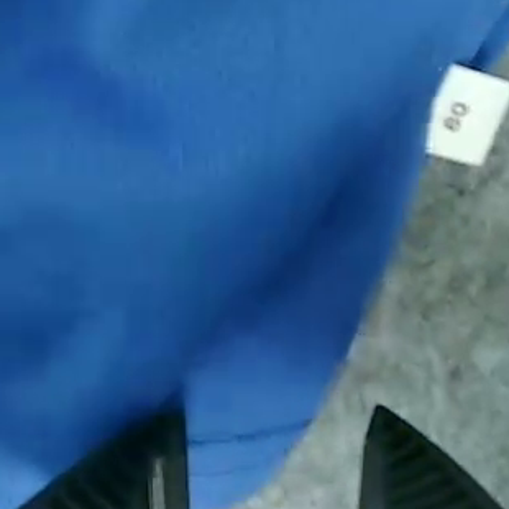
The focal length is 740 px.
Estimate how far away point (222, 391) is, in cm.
13.9
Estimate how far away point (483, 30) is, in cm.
12.2
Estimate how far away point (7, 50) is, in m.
0.118
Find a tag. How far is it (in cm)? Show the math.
Location: (470, 117)
Edge pixels: (451, 159), (483, 73)
Apparent size = √((483 − 451)² + (159 − 73)²) = 92 px
Real size ≈ 1.6 cm
Depth = focal length × real size ÷ apparent size = 740 × 1.6 ÷ 92 = 12.9 cm
